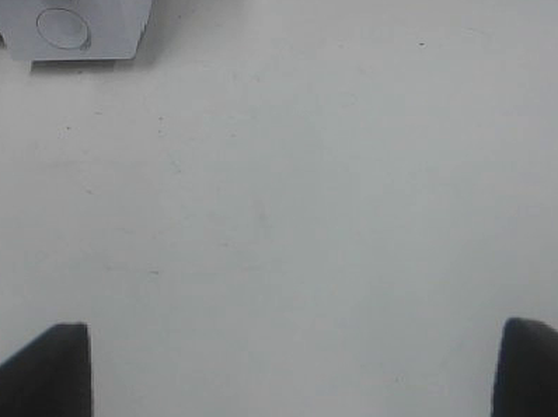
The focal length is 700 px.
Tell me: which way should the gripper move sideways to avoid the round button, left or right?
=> right
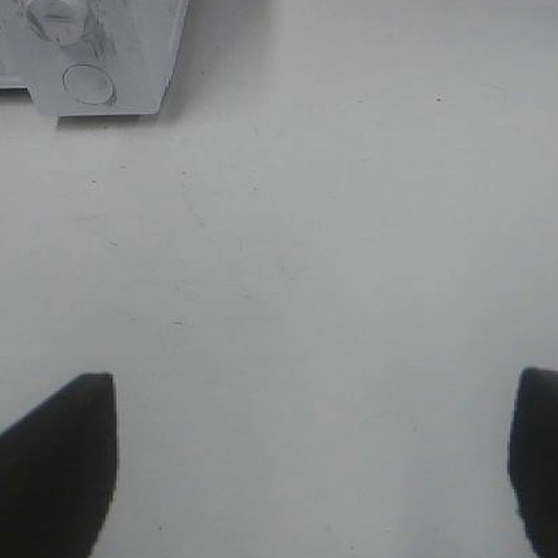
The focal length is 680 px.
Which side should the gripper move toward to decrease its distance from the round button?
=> left
